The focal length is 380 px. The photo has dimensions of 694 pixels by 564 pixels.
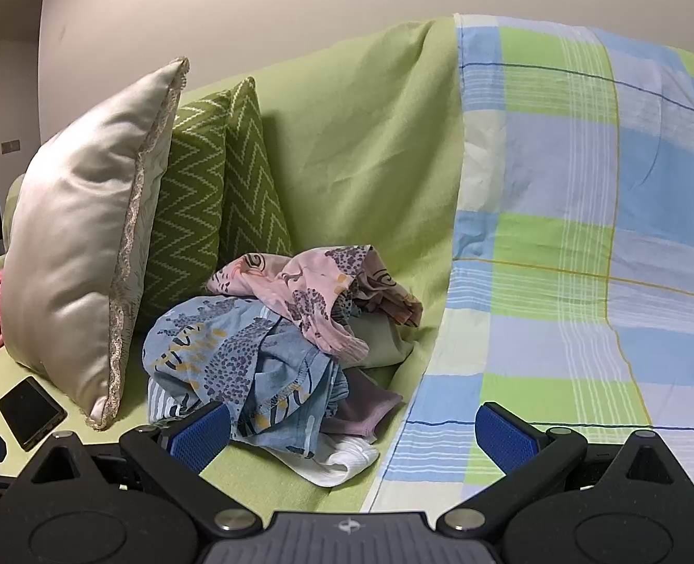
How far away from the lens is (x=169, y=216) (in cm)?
50.4

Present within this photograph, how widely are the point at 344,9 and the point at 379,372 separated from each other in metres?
0.869

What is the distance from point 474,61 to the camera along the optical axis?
1.552 feet

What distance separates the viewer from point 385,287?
456 mm

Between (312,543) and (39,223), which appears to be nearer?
(312,543)

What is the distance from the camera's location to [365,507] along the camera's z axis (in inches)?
9.89

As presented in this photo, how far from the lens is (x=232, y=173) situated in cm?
59.0

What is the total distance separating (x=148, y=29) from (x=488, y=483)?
1.530 metres

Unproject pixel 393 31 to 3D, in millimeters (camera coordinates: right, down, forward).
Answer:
(75, -420, 553)

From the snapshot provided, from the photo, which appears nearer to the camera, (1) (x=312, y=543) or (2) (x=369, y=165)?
(1) (x=312, y=543)

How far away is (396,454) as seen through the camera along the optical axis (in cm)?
29.9

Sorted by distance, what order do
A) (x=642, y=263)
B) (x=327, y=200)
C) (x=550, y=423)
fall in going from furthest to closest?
(x=327, y=200), (x=642, y=263), (x=550, y=423)

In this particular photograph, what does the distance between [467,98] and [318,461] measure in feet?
1.610

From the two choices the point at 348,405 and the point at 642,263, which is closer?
the point at 348,405

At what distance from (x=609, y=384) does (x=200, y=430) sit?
1.257 feet

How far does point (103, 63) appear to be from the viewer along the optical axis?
1127mm

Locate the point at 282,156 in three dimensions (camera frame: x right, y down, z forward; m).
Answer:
(-0.109, -0.216, 0.641)

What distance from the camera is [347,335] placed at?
1.020 ft

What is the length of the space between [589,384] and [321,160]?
1.674ft

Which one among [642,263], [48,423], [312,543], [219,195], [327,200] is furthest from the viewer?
[327,200]

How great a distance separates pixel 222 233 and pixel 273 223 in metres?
0.086

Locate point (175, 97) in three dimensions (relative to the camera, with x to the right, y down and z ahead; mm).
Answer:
(-213, -236, 419)

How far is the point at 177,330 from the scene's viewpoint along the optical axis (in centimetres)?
36.1
